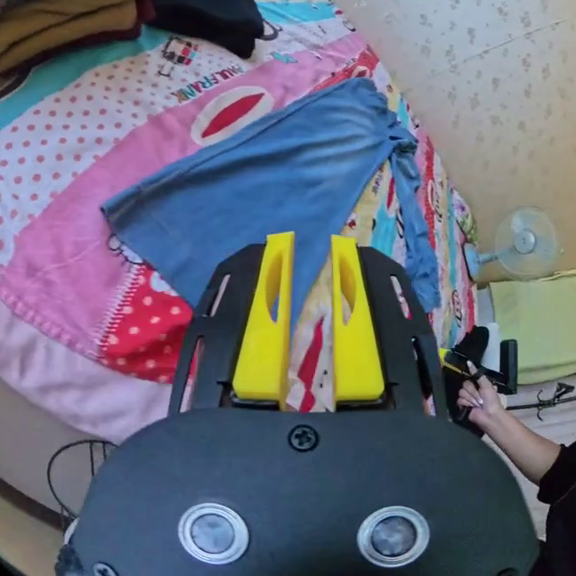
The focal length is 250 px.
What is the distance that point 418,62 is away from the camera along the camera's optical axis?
83.4 cm

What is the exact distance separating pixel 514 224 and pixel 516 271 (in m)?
0.276

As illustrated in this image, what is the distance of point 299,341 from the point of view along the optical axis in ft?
1.184

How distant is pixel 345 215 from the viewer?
0.467 metres

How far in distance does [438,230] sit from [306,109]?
0.838 meters

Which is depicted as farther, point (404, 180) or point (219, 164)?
point (404, 180)

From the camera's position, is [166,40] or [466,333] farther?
[466,333]

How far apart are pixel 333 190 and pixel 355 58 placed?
767 millimetres

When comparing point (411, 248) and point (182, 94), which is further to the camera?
point (411, 248)

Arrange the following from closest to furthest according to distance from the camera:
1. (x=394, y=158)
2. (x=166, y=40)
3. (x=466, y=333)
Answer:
(x=166, y=40) → (x=394, y=158) → (x=466, y=333)

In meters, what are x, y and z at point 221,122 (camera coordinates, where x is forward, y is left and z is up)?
(0.321, 0.108, 0.244)

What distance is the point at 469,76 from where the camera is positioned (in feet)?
2.501

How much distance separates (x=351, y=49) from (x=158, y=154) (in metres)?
0.993

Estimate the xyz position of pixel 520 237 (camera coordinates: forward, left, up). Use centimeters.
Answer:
(103.7, -133.3, 23.4)

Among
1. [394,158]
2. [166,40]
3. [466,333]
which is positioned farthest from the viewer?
[466,333]

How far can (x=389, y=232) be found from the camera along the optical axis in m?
0.630

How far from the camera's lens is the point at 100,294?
204mm

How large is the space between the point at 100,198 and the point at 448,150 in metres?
1.688

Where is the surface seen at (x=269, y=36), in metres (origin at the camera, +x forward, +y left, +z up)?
(0.401, 0.064, 0.582)

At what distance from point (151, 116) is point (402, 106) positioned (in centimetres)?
123.6

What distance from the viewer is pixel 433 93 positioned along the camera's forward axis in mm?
938

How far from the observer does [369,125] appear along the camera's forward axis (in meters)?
0.613

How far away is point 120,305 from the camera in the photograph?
0.701ft
